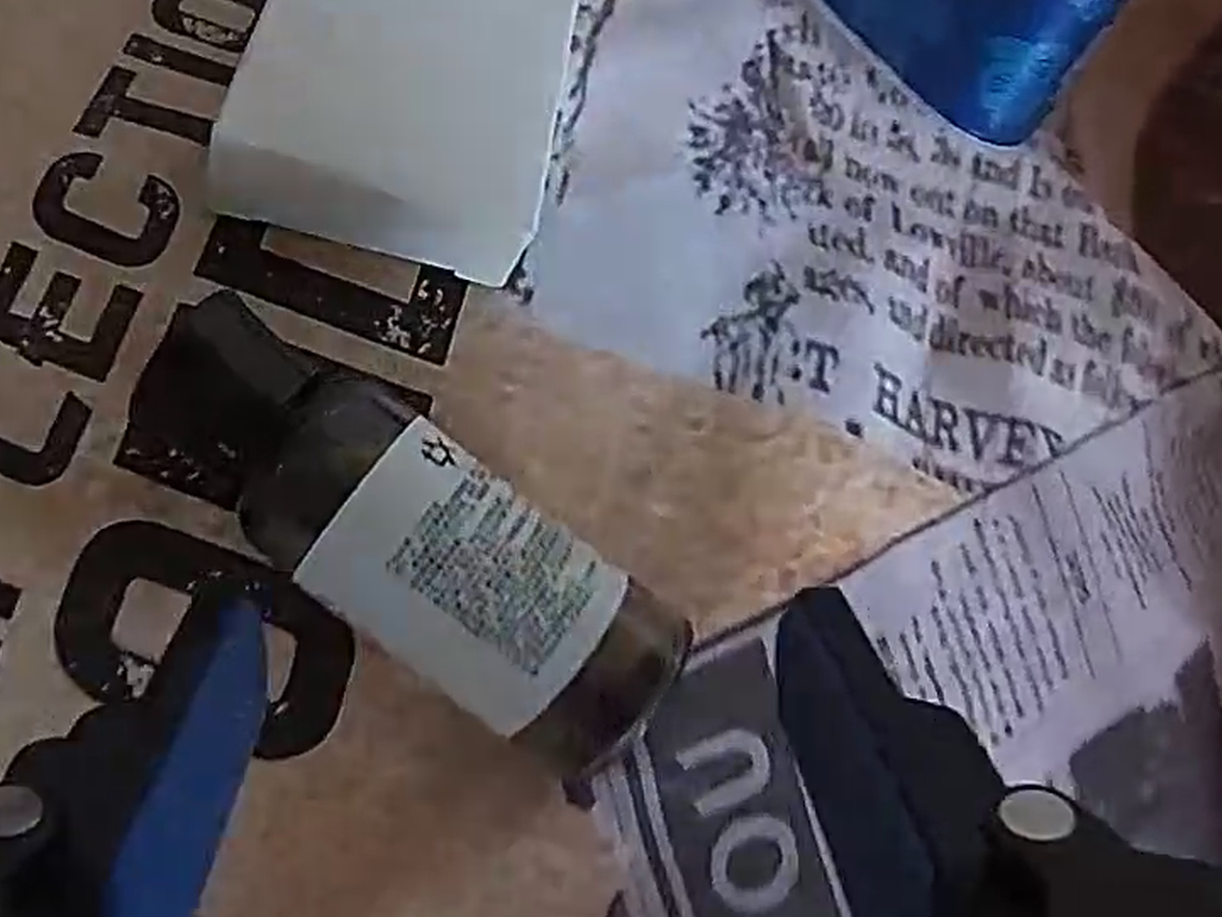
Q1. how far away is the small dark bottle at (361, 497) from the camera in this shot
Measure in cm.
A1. 11.9 cm

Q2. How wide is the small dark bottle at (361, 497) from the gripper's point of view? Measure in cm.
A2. 2.5 cm

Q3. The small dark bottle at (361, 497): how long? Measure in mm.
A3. 76 mm

